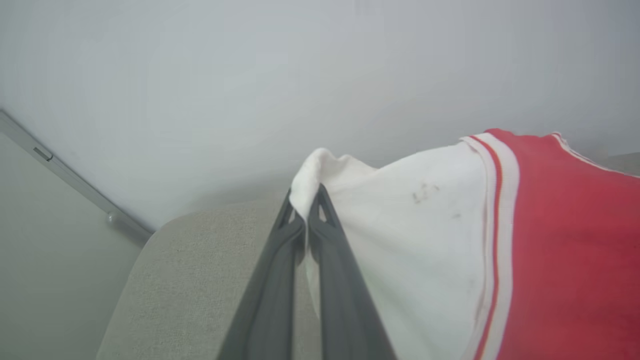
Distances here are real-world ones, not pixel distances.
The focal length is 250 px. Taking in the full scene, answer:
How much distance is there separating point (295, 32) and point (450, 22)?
0.242 m

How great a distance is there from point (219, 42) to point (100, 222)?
1.741 feet

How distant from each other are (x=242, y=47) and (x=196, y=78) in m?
0.110

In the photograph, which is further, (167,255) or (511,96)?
(511,96)

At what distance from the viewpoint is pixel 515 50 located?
39.9 cm

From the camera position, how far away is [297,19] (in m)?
0.377

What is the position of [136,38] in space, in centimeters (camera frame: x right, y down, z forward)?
(-30.3, -22.0, 39.7)

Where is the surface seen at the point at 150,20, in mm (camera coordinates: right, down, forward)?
(-265, -238, 378)

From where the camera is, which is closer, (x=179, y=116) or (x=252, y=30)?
(x=252, y=30)

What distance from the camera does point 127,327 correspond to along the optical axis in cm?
31.4

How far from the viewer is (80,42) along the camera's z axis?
0.399 metres

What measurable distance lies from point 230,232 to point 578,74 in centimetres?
67.9

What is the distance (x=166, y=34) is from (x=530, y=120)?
0.702 metres

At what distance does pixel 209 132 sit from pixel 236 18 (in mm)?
241

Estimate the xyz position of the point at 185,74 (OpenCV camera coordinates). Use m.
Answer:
(-0.240, -0.175, 0.440)

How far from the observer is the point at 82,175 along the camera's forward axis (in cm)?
57.0

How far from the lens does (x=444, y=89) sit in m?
0.450

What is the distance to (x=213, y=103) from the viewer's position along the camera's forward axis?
0.480 m

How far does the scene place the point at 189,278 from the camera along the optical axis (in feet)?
1.158

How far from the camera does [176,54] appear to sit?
0.417m

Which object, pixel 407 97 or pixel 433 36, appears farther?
pixel 407 97
